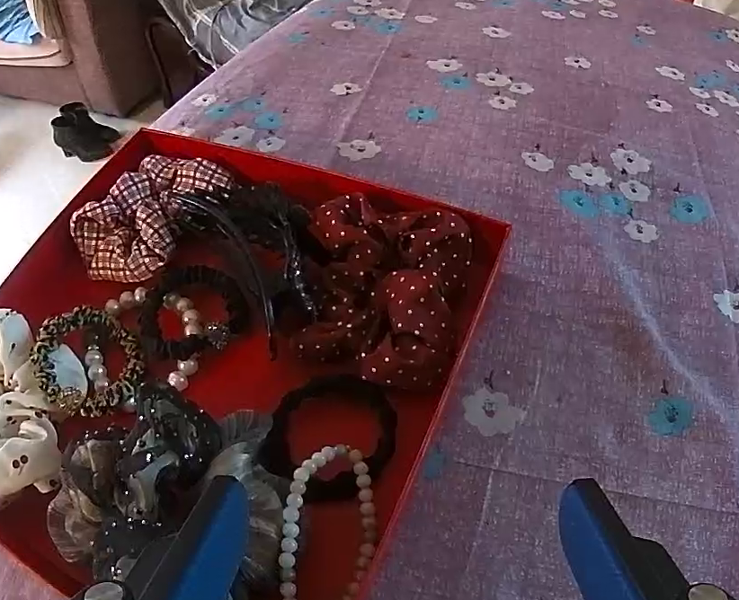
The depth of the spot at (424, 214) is 26.0 centimetres.
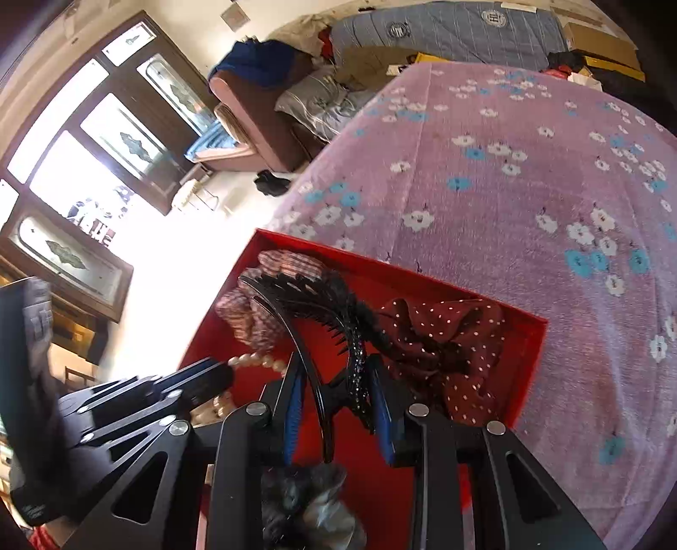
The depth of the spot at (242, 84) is 106.8 centimetres.
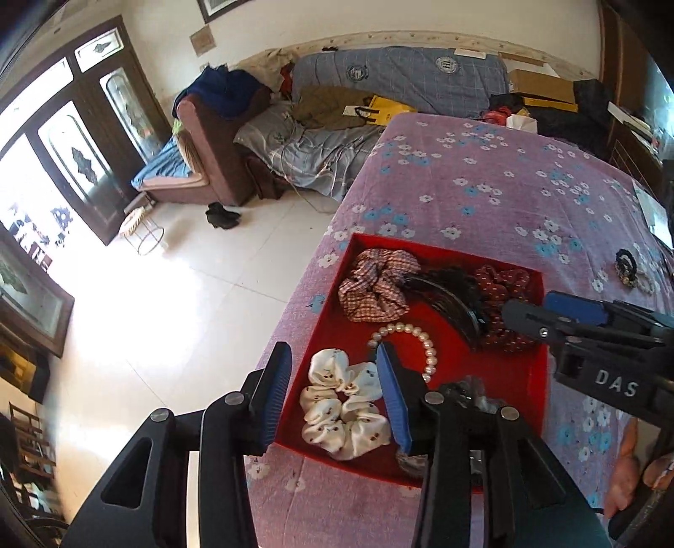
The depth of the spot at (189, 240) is 173.4 centimetres.
